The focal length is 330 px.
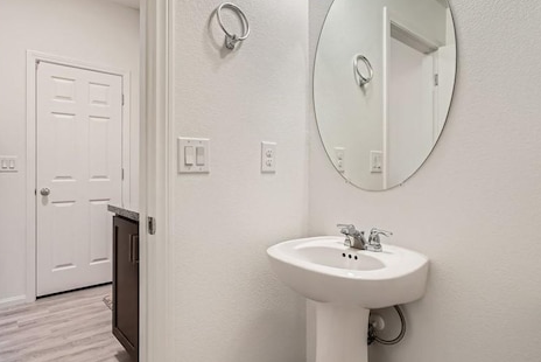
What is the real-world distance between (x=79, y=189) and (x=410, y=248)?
2.83 meters

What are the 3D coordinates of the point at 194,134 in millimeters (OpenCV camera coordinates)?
(-269, -163, 1148)

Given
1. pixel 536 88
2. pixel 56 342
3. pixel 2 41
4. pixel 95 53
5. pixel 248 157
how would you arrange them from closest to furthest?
pixel 536 88 → pixel 248 157 → pixel 56 342 → pixel 2 41 → pixel 95 53

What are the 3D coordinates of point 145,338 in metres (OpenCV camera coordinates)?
(-0.42, 0.52, 1.12)

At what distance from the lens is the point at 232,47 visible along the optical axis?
1.24 metres

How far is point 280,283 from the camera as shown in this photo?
1.47 meters

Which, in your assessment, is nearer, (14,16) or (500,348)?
(500,348)

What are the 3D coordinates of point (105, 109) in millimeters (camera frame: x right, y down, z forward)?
(-1561, -681, 3070)

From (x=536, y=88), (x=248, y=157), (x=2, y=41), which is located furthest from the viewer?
(x=2, y=41)

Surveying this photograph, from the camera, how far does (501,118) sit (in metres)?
1.03

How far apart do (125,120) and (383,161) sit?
270 centimetres

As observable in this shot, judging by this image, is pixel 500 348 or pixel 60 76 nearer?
pixel 500 348

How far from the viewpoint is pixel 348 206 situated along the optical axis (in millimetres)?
1441

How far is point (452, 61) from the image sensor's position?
3.73ft

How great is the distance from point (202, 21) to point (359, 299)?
107 cm

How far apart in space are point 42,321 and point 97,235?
0.85 m

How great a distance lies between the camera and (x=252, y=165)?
4.42 feet

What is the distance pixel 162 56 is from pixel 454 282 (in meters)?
1.24

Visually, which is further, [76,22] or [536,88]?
[76,22]

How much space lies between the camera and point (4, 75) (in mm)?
2521

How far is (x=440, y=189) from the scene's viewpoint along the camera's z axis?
1183mm

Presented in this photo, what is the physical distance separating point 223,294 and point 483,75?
3.90 feet

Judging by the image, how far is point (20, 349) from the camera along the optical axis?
202 centimetres
